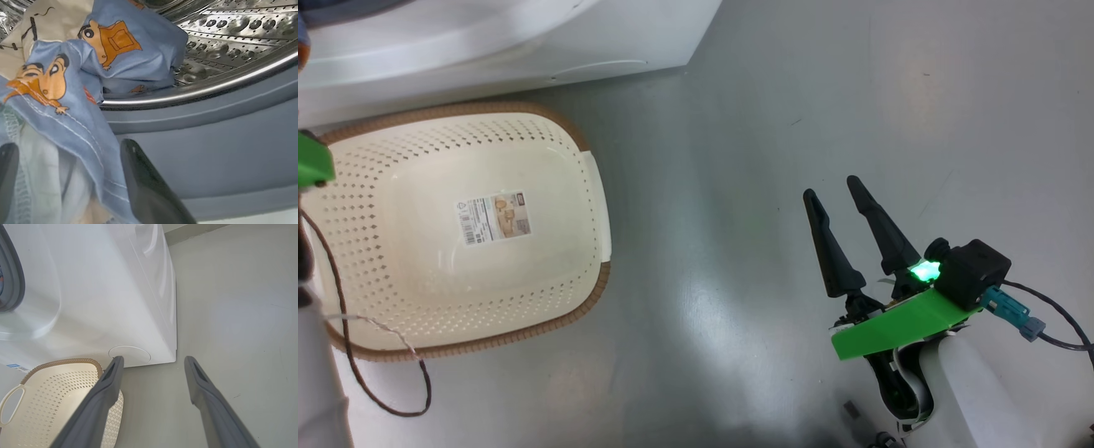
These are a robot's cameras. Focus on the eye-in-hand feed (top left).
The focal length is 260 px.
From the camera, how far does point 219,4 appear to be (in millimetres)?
416

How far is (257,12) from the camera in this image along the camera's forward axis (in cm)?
36.9

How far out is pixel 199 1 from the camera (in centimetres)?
43.7

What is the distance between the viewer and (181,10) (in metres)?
0.45

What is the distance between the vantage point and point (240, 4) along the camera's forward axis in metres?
0.39

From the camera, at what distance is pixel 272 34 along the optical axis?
34.2 centimetres

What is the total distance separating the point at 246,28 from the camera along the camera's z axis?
370 mm

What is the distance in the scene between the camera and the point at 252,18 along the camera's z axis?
1.213ft
